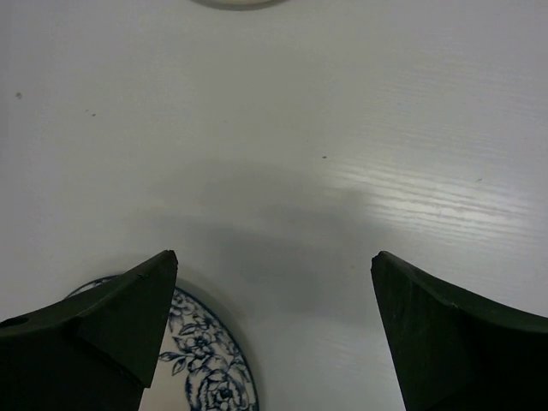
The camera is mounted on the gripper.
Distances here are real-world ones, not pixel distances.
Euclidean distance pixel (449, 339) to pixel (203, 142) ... 24.7 cm.
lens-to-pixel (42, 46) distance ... 31.8 cm.
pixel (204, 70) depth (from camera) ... 28.5 cm.
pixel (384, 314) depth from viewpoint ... 13.1 cm.
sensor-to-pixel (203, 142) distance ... 28.6 cm.
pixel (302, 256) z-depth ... 27.0 cm.
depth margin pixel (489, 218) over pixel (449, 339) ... 16.0 cm.
